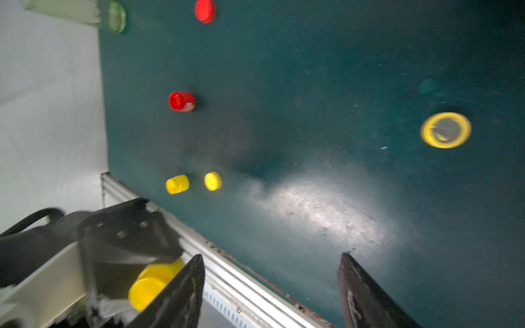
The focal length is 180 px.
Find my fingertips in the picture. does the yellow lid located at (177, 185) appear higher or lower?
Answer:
higher
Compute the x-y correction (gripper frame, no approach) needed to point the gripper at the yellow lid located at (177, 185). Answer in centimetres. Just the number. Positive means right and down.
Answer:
-18.8, 12.6
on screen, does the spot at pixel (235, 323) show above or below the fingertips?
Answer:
below
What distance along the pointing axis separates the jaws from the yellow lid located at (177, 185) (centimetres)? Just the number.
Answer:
25.6
